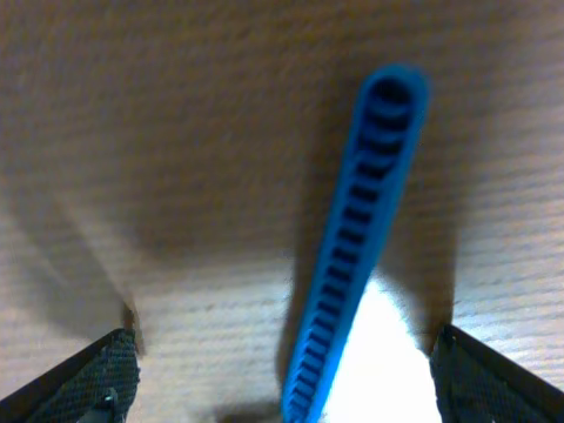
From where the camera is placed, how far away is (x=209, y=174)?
0.248ft

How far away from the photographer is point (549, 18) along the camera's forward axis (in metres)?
0.063

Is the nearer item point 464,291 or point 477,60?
point 477,60

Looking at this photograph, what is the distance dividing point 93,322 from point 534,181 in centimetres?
10.3

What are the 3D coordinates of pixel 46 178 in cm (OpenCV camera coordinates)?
(-4.8, -0.7, 7.6)

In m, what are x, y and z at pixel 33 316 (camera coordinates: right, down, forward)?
(-0.061, 0.026, 0.092)

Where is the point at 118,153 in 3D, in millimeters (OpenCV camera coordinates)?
(-32, -11, 74)

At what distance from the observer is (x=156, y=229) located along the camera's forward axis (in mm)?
81

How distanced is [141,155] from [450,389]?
0.249ft

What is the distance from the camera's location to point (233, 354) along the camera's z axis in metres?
0.096

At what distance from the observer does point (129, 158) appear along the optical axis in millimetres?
74

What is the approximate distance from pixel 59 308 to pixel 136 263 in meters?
0.025

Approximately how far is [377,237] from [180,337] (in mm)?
55

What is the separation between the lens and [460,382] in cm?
7.1

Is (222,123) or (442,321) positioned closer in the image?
(222,123)

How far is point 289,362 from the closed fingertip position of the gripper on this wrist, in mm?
6

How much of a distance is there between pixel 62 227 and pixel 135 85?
0.117 feet

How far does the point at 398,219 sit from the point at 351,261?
1.3cm

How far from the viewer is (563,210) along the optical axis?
0.258ft

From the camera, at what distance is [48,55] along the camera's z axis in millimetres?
66

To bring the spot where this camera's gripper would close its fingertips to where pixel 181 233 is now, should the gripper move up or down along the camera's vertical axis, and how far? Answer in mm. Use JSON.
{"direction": "up", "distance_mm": 29}

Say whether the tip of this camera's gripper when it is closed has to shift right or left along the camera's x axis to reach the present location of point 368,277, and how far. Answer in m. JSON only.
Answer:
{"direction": "right", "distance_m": 0.020}

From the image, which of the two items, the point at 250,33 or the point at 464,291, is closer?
the point at 250,33

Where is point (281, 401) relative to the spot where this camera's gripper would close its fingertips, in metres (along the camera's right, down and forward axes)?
(0.002, 0.017, 0.007)

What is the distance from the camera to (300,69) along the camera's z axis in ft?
0.220
